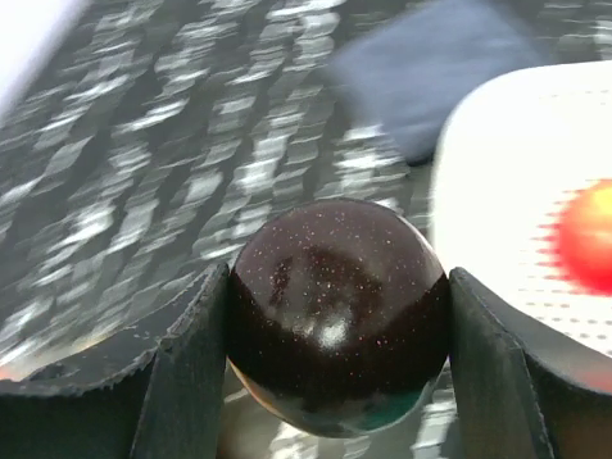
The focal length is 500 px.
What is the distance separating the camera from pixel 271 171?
19.48 inches

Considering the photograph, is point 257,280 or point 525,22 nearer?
point 257,280

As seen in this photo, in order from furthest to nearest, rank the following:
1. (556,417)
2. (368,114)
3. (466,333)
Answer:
(368,114) → (466,333) → (556,417)

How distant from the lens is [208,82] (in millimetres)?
573

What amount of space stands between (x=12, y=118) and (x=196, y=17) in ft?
0.868

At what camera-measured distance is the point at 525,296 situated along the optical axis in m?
0.369

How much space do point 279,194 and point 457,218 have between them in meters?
0.194

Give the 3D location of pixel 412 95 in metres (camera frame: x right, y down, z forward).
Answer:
(0.098, -0.123, 0.451)

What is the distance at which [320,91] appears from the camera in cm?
51.6

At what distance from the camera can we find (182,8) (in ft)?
2.115

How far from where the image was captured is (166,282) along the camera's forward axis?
18.93 inches

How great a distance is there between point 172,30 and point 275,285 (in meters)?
0.593

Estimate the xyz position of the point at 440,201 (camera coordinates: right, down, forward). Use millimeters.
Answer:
(91, -19, 332)

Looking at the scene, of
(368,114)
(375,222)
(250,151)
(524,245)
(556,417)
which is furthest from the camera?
(250,151)

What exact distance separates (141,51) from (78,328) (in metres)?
0.344

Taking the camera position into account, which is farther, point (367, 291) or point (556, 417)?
point (367, 291)

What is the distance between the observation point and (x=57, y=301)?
51.2cm

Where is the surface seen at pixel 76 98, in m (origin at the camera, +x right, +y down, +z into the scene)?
(-0.280, -0.162, 0.633)

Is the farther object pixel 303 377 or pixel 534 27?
pixel 534 27

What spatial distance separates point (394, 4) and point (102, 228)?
1.285 feet

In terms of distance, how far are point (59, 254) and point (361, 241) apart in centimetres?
49.0

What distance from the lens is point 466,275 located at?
0.431ft

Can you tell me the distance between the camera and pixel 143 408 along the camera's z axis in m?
0.073
